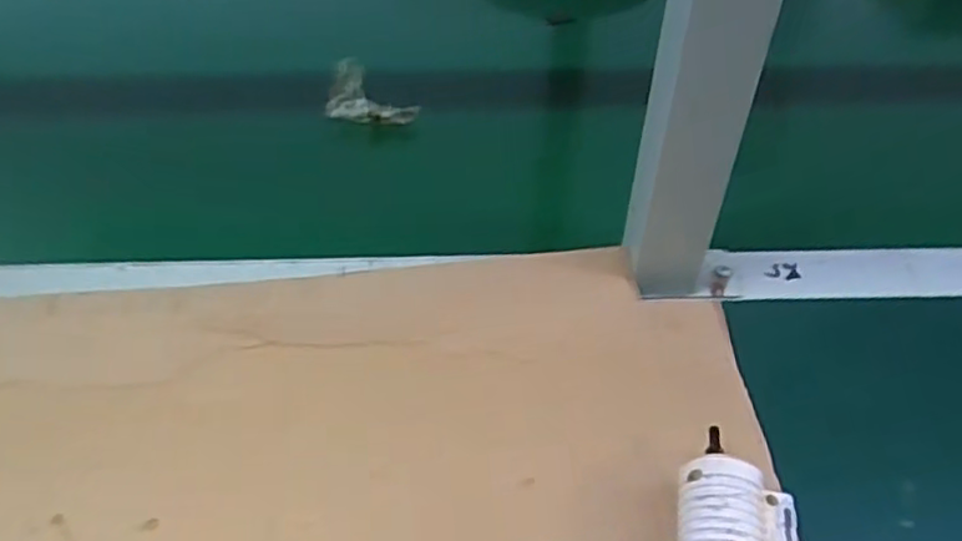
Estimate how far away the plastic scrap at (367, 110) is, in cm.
59.5
